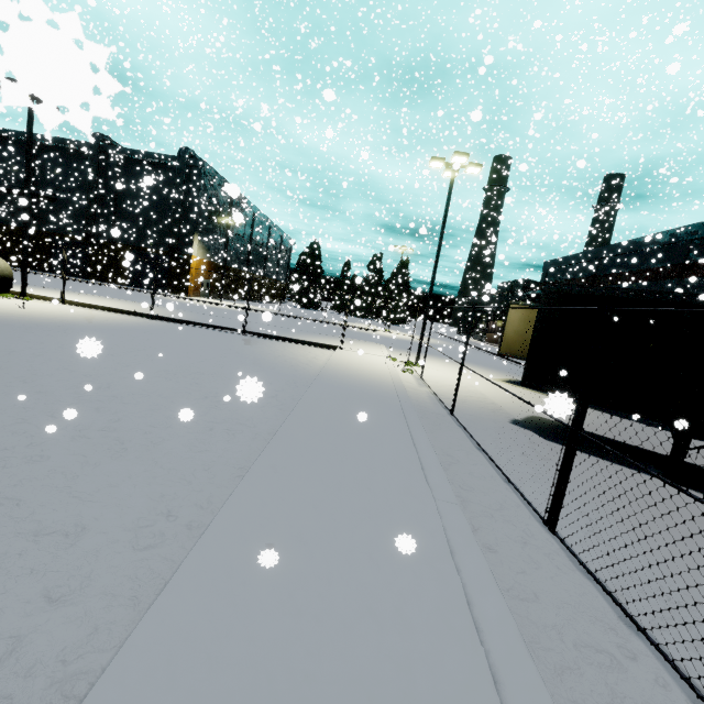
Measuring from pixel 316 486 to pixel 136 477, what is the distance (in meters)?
2.22

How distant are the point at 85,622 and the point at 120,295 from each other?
117 feet

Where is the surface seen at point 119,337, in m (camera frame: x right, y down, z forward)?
(-8.46, -0.54, 12.80)

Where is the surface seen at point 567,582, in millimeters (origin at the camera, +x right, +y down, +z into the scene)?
(2310, 2476, 3781)

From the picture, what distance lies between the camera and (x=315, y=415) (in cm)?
739

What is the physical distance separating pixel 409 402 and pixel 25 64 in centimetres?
958

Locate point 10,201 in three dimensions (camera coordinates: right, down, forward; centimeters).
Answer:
(-4142, -1821, 4269)

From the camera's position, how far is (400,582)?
10.5ft

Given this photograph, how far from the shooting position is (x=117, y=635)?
246 cm

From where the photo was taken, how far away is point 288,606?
2752mm

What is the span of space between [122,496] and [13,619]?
60.7 inches

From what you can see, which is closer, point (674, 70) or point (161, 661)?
point (161, 661)

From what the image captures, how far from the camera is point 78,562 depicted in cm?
300

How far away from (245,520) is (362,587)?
139 cm

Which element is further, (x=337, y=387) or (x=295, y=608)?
(x=337, y=387)

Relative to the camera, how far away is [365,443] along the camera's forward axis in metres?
6.27

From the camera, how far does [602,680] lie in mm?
2744

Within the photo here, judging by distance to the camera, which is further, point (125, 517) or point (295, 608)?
point (125, 517)

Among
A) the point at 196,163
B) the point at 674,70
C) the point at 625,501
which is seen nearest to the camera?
the point at 674,70

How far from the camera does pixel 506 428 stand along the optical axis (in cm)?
938

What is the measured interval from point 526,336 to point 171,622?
17873 mm

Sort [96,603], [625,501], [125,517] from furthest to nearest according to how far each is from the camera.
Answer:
[625,501]
[125,517]
[96,603]

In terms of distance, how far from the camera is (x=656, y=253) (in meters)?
25.2
